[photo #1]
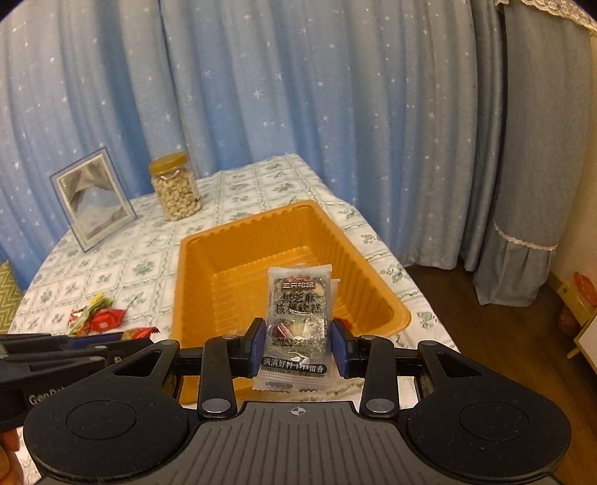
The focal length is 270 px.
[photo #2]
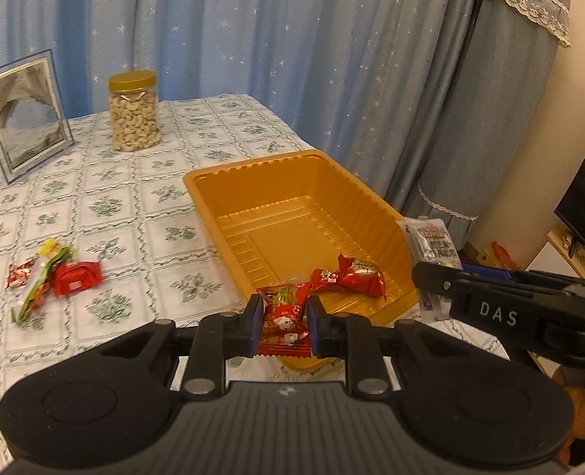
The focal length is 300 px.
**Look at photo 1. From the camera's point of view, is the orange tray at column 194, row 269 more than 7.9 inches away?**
Yes

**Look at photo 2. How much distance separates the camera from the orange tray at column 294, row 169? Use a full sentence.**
The distance from the camera to the orange tray at column 294, row 169 is 16.3 inches.

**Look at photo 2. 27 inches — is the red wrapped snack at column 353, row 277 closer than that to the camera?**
Yes

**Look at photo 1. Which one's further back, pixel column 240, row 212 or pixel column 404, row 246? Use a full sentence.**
Given pixel column 240, row 212 and pixel column 404, row 246, the farther one from the lens is pixel column 404, row 246.

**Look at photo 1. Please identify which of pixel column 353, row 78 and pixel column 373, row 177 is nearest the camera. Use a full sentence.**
Comparing how far pixel column 353, row 78 and pixel column 373, row 177 are from the camera, the nearer is pixel column 353, row 78.

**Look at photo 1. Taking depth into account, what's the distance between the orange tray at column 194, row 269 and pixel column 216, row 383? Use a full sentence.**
The actual distance between the orange tray at column 194, row 269 and pixel column 216, row 383 is close to 12.6 inches.

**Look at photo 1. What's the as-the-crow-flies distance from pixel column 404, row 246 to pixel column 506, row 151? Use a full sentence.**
The vector from pixel column 404, row 246 to pixel column 506, row 151 has a length of 26.8 inches.

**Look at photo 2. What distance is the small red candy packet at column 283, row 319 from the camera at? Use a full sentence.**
The depth of the small red candy packet at column 283, row 319 is 5.5 inches.

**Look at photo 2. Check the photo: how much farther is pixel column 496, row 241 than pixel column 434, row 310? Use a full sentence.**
The range offset of pixel column 496, row 241 beyond pixel column 434, row 310 is 45.4 inches.

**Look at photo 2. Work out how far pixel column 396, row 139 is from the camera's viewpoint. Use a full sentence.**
The depth at pixel column 396, row 139 is 48.0 inches.

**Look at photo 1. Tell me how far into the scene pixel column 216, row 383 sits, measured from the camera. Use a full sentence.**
As far as I can tell, pixel column 216, row 383 is 2.6 inches from the camera.

